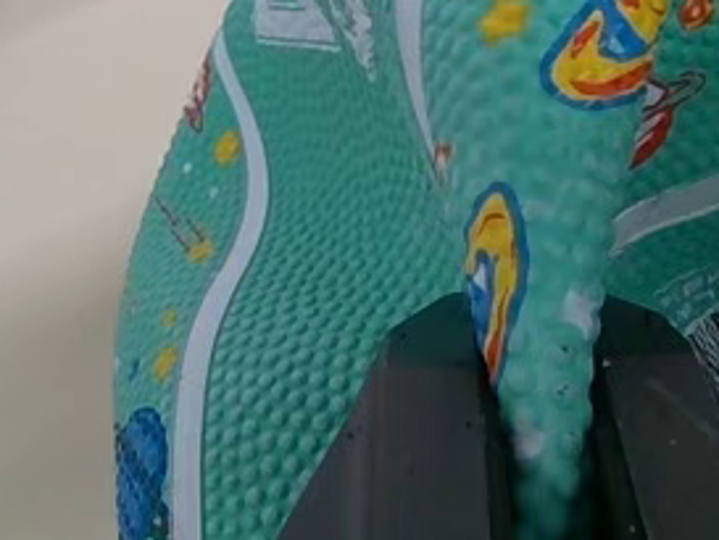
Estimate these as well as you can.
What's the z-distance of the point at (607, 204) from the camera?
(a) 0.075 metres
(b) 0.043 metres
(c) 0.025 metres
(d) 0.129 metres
(a)
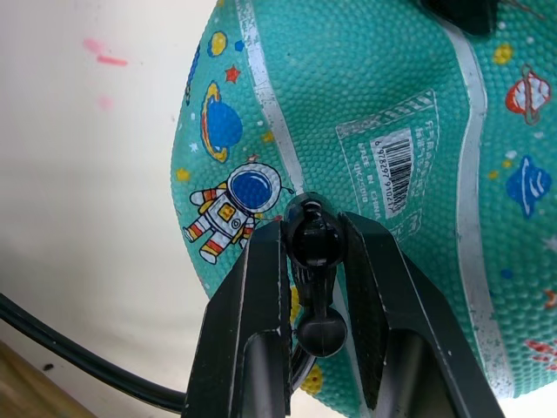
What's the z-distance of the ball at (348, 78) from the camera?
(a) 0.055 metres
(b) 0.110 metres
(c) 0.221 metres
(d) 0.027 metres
(b)
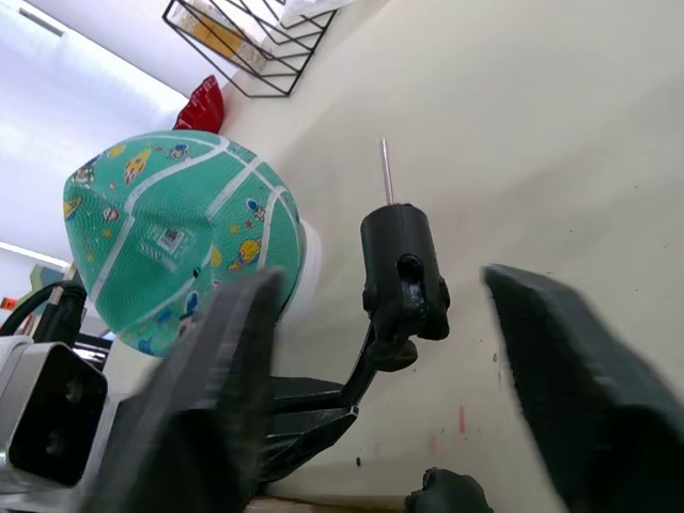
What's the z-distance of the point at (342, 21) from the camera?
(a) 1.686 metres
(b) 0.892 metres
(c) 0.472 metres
(c)
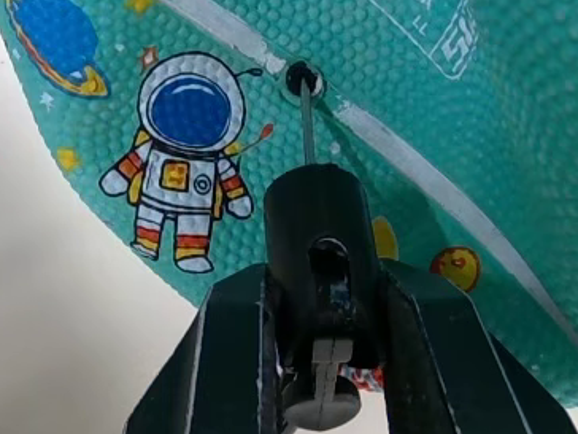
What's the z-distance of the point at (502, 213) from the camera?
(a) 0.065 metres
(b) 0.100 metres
(b)
